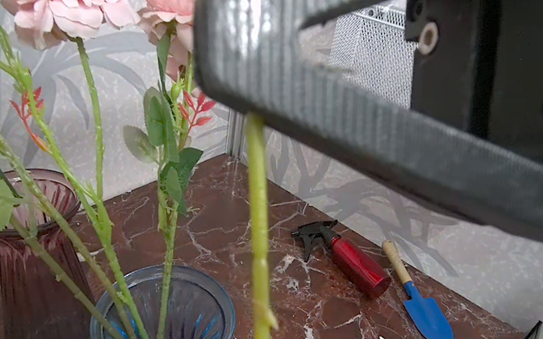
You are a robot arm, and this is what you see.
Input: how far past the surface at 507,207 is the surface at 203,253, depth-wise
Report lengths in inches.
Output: Around 22.8 inches, I think.
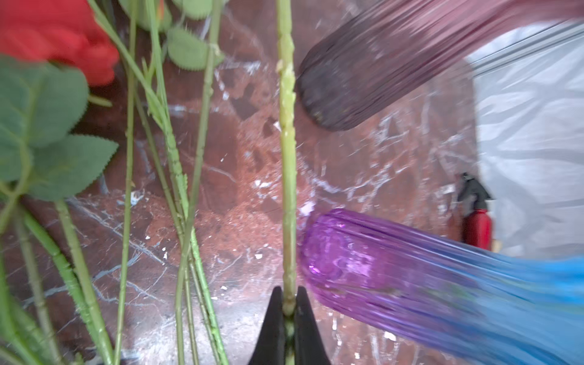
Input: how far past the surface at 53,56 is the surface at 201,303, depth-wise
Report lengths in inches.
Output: Around 3.6 inches, I think.
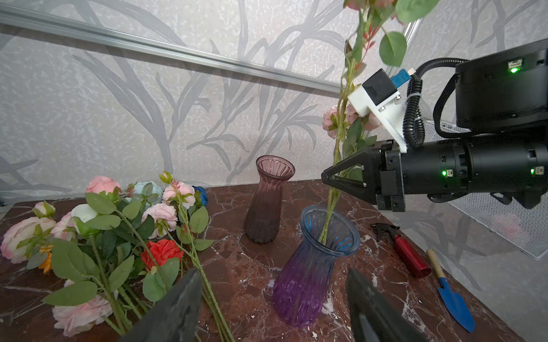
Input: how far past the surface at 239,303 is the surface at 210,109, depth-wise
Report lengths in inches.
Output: Around 7.8 inches, I think.
